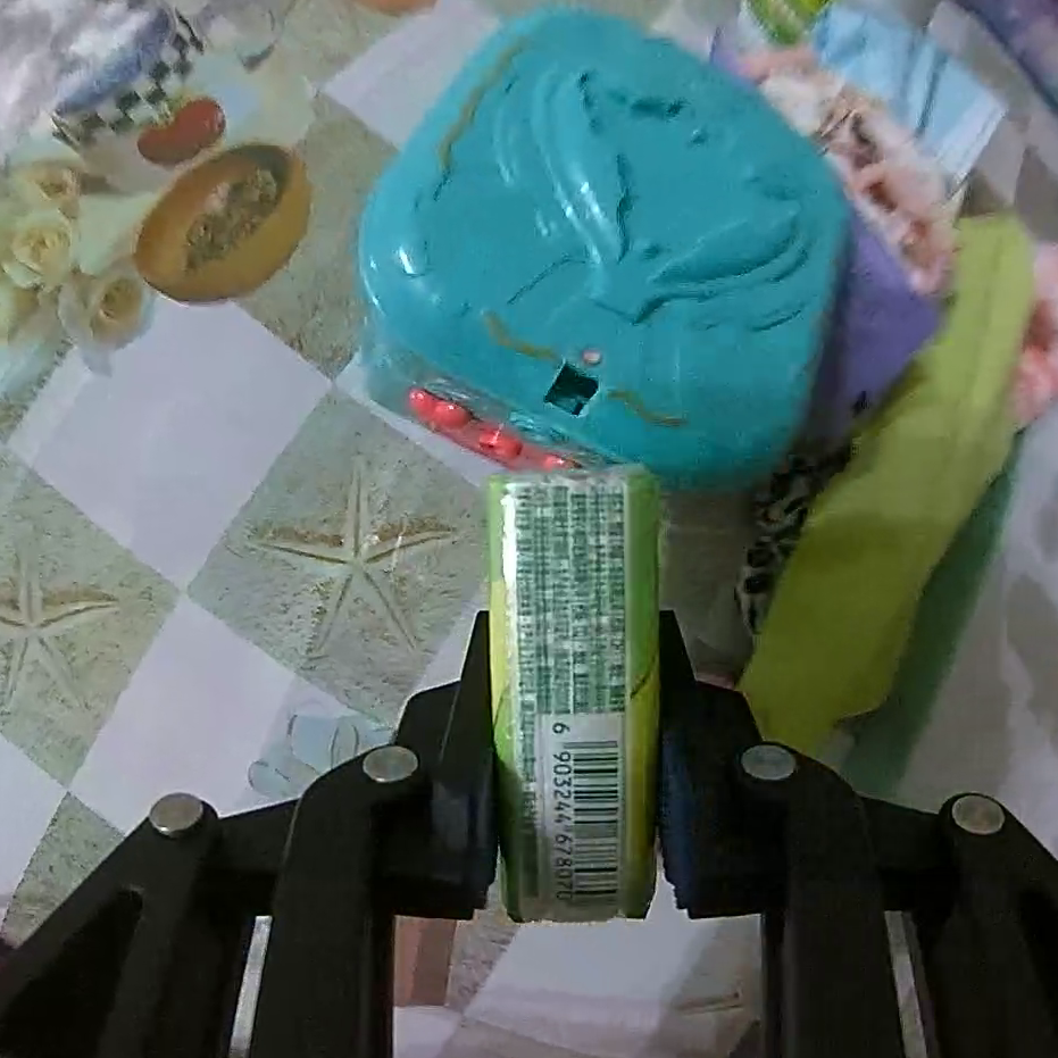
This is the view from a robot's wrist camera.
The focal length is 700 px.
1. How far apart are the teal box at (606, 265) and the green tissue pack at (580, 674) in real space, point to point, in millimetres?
My estimate is 59mm.
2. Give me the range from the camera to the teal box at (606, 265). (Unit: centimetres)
Its depth is about 10cm.
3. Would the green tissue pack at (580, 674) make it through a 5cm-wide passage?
yes
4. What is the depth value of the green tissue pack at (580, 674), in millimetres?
87mm from the camera.
